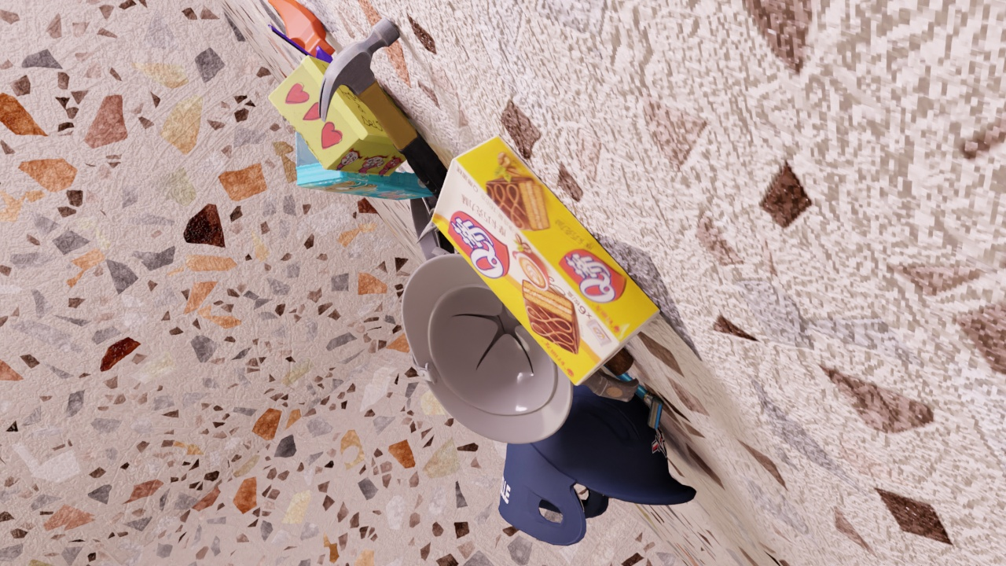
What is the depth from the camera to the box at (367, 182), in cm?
110.3
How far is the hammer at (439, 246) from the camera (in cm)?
89.3
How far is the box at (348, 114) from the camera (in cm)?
93.3
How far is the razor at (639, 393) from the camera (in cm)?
96.2
